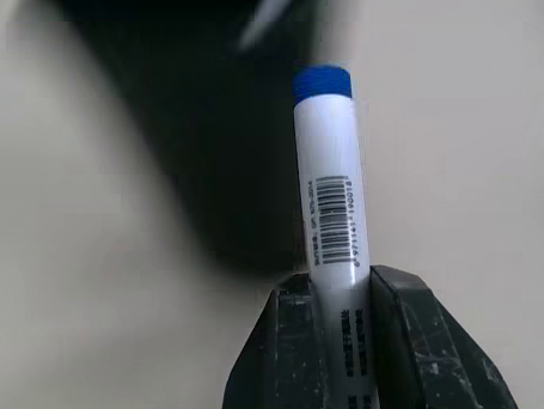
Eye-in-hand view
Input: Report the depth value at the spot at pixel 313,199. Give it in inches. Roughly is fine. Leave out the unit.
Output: 4
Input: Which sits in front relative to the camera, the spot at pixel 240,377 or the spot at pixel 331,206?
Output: spot at pixel 240,377
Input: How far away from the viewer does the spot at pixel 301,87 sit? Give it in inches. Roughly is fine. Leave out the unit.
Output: 4
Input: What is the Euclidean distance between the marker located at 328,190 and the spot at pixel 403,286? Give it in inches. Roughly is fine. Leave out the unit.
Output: 1
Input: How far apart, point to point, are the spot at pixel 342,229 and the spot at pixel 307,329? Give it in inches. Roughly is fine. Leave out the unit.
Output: 1
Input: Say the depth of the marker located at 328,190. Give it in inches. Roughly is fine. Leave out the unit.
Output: 4
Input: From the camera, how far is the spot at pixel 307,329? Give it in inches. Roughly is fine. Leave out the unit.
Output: 3
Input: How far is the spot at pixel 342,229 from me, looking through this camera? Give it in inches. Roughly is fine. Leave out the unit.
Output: 4
